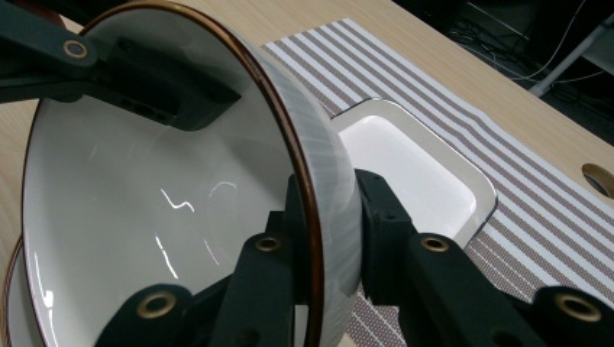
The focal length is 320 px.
the bowl seen at column 146, row 190 z-depth ... 146mm
distance the bowl seen at column 146, row 190 to point column 571, row 200 ... 386mm
farther object (point column 569, row 104 | point column 204, row 171) ... Point column 569, row 104
